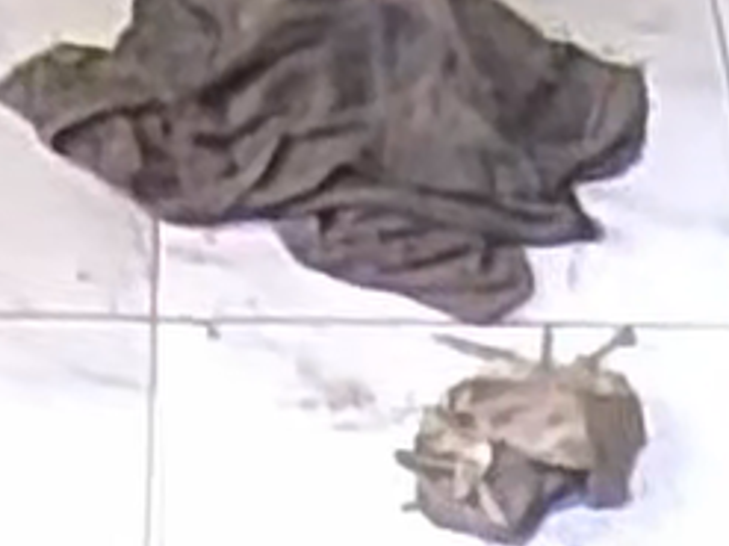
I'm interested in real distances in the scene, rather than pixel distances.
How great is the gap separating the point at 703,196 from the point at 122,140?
0.394 metres

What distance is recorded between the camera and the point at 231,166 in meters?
1.575

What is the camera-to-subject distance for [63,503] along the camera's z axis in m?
1.357

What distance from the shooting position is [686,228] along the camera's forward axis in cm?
156.8

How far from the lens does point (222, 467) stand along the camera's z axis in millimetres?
1397

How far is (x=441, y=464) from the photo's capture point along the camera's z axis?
137.3 centimetres

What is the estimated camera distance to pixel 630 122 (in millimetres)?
1654

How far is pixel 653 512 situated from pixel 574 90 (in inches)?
15.90

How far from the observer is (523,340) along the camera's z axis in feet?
4.899

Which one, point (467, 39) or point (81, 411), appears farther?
point (467, 39)

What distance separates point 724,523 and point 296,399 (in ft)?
0.889

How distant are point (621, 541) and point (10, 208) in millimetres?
471

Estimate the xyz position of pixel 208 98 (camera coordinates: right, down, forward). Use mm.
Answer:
(-109, -121, 1642)

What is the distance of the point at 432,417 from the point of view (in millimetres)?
1375

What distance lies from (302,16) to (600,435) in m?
0.488

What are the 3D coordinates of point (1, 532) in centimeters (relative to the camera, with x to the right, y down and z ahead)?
(-21.1, 15.1, 134.8)

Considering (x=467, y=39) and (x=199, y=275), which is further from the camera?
(x=467, y=39)

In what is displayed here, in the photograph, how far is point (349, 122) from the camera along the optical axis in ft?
5.315

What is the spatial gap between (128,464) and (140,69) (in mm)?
360

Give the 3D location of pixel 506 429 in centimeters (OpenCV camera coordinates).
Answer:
(8.2, 9.1, 136.3)
